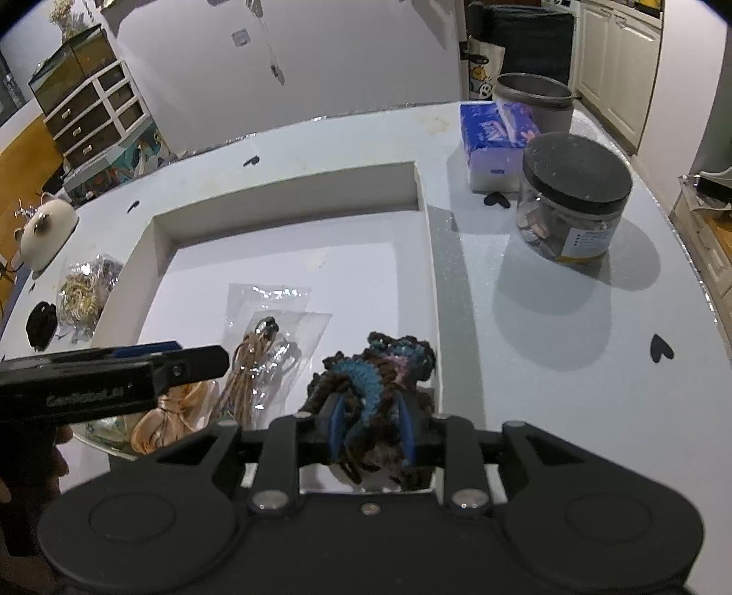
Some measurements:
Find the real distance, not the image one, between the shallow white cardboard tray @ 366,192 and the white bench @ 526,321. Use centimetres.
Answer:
19.2 cm.
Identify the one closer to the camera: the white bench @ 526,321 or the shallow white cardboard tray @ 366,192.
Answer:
The white bench.
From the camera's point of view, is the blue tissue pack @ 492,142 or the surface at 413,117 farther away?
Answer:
The surface at 413,117.
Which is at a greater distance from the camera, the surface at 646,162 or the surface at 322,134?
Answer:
The surface at 646,162.
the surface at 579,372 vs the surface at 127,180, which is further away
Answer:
The surface at 127,180.
